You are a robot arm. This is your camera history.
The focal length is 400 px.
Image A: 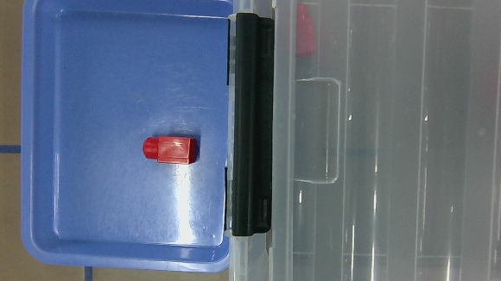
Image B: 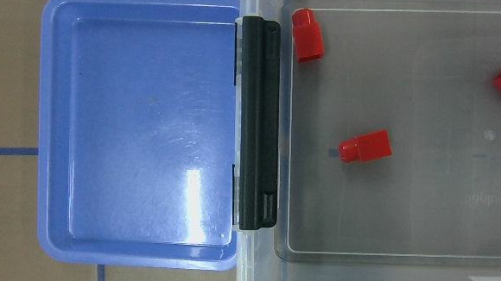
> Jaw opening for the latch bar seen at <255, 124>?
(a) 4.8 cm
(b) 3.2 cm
(b) 3.2 cm
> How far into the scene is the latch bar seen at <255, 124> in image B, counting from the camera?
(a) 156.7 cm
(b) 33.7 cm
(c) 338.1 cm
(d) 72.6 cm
(b) 33.7 cm
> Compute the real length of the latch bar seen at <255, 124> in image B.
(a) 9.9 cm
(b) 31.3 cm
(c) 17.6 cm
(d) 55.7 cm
(c) 17.6 cm
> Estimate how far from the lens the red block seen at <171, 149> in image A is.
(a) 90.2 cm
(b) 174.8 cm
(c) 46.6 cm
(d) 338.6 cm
(c) 46.6 cm
